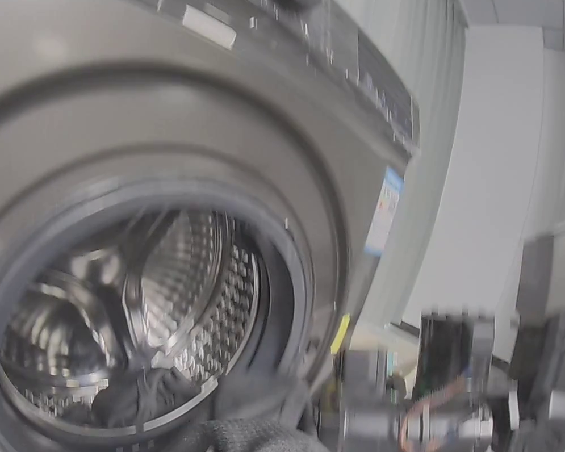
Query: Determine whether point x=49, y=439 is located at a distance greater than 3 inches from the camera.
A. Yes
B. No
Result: A
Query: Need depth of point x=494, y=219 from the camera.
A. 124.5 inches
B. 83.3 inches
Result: B
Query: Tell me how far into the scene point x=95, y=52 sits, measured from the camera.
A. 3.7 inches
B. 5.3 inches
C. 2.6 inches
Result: B
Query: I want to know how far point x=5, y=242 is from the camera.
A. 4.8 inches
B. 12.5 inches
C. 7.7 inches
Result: A
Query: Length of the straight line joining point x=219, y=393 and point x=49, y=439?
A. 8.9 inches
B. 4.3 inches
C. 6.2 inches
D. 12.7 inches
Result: A
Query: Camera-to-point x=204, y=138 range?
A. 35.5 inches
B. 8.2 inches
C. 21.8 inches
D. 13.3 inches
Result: B
